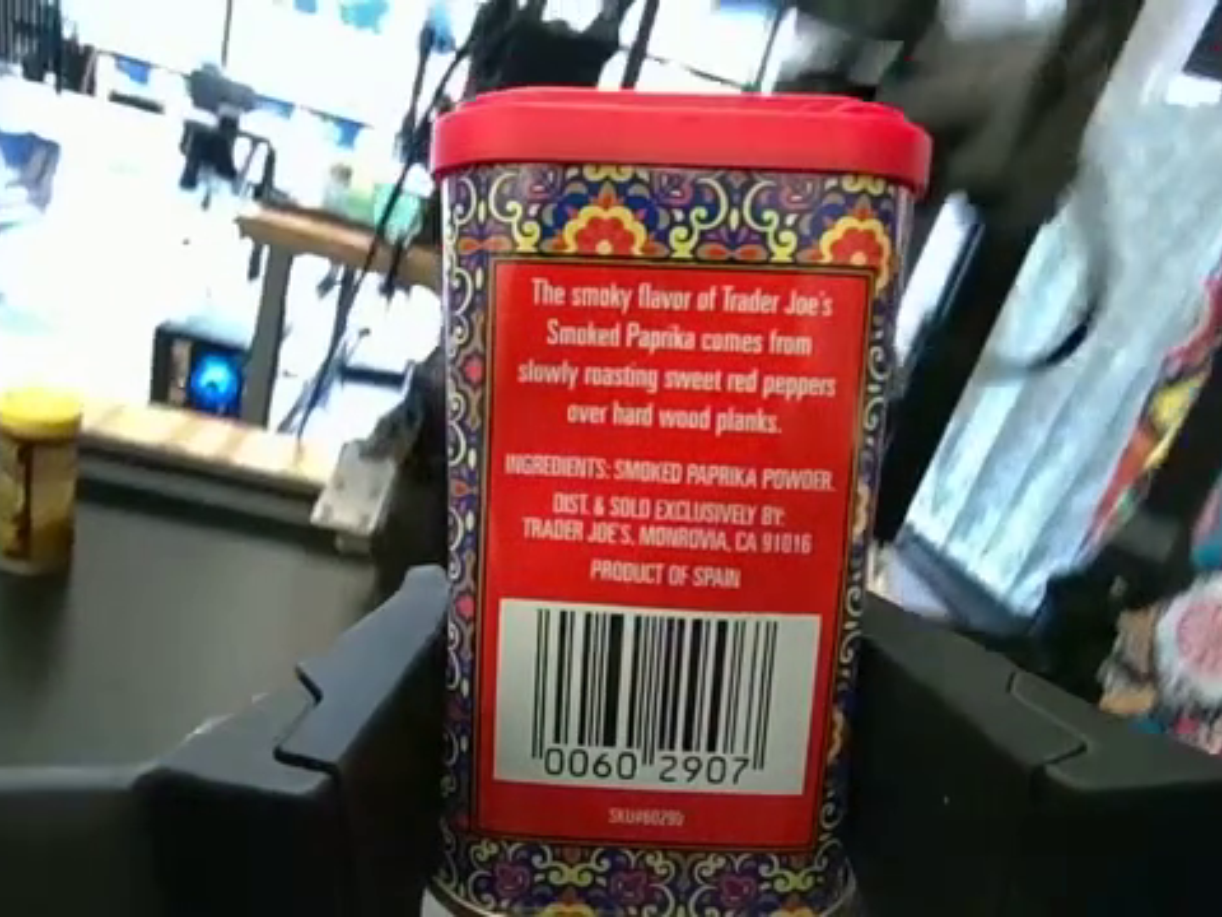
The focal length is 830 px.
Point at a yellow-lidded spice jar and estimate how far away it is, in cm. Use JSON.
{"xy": [36, 416], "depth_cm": 50.0}
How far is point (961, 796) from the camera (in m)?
0.066
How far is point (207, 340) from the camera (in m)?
2.167
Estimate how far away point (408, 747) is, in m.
0.072
